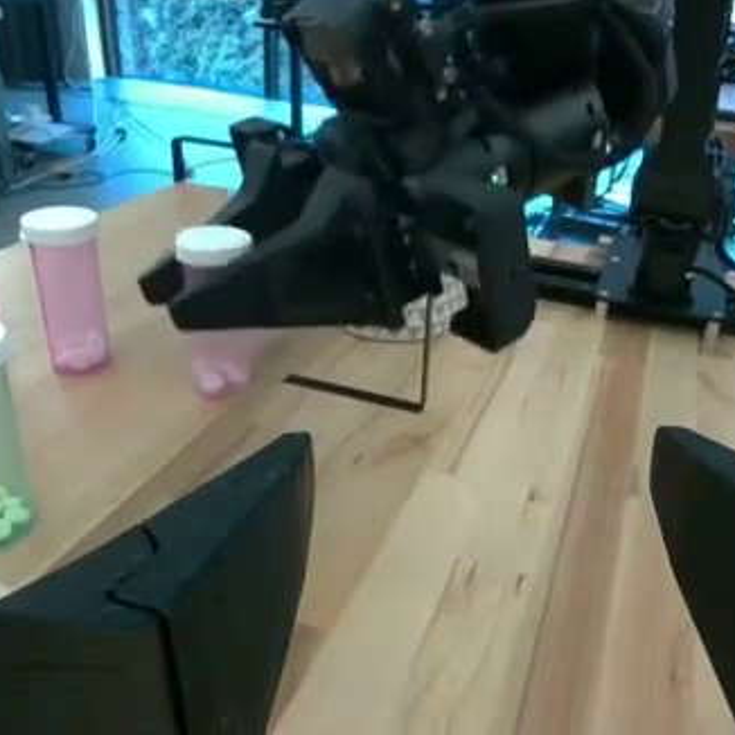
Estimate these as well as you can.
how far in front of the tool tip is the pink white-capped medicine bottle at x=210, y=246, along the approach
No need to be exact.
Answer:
167mm
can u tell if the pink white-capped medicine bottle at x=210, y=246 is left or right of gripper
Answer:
left
